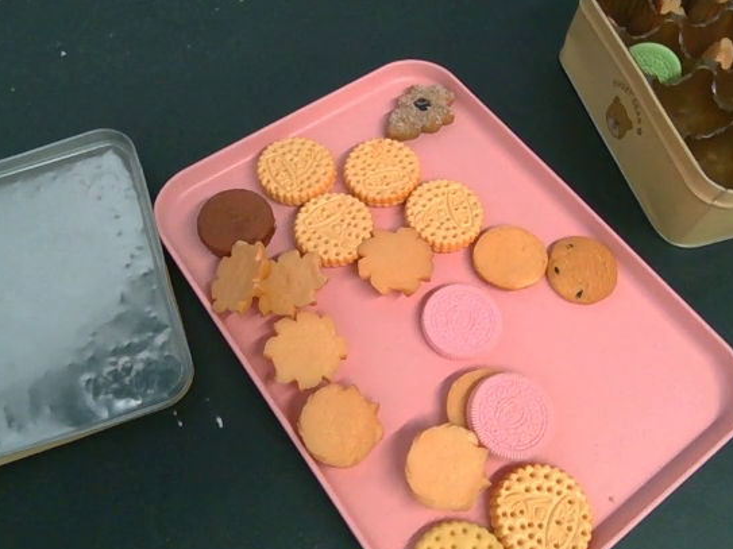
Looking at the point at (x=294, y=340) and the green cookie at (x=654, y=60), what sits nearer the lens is the point at (x=294, y=340).
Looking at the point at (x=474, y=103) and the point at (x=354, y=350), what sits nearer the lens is the point at (x=354, y=350).
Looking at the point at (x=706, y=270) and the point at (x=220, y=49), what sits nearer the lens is the point at (x=706, y=270).
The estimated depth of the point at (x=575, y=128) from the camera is 396 millimetres.
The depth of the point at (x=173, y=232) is 351 millimetres.
